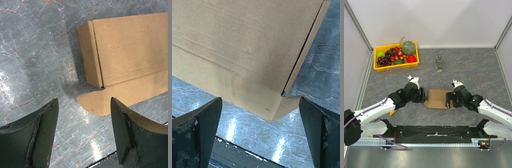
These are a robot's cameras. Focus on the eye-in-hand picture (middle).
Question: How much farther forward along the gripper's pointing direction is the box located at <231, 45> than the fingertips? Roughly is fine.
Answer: Only counting the approach direction, the box located at <231, 45> is forward of the fingertip plane by 0.04 meters.

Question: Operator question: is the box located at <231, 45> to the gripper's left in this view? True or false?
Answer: true

